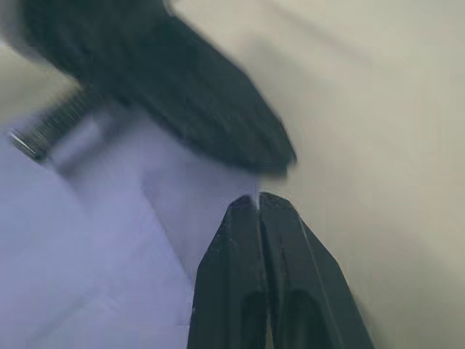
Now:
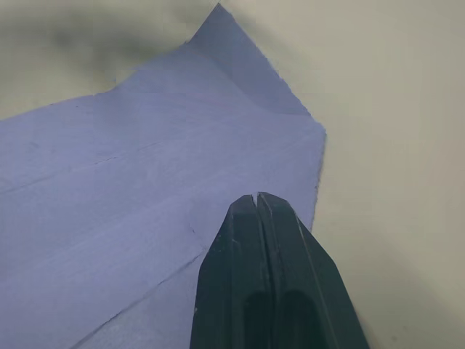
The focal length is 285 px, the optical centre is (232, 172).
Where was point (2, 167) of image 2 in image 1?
out of view
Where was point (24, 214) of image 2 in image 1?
out of view
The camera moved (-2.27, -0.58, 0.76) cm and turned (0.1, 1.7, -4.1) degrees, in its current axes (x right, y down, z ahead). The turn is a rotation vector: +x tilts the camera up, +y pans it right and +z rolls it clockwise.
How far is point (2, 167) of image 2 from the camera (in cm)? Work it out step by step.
In image 1: out of view, so can't triangulate
Depth by eye ≈ 11.3 cm
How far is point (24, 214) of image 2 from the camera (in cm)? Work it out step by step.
In image 1: out of view, so can't triangulate
Depth by eye ≈ 10.2 cm
